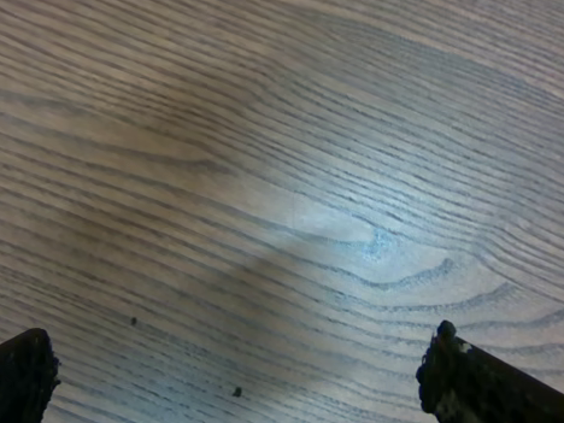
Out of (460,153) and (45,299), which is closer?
(45,299)

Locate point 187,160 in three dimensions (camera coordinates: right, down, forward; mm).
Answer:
(-45, -24, 183)

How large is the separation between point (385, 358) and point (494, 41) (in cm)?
16.1

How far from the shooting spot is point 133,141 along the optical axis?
0.181 meters

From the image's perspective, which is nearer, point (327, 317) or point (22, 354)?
point (22, 354)

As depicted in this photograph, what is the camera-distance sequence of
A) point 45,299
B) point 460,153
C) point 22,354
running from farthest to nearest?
point 460,153 > point 45,299 > point 22,354

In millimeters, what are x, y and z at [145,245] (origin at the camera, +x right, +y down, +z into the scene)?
(-65, 16, 180)

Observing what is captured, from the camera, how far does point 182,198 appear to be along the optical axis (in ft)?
0.598

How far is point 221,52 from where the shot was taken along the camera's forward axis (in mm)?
186

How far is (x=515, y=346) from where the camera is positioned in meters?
0.195

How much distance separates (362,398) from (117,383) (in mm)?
116

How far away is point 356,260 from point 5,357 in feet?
0.482

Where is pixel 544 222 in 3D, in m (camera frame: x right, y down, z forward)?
(0.125, 0.005, 0.197)

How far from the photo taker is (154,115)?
7.17 inches

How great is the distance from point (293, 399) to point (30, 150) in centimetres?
17.2

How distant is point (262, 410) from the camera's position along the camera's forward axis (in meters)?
0.183

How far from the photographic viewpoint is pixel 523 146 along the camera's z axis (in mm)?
198

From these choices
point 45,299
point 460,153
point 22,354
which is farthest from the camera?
point 460,153

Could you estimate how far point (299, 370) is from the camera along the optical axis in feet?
0.607

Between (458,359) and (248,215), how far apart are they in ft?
0.375

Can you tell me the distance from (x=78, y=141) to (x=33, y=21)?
0.207ft

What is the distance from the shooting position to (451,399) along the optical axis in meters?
0.092
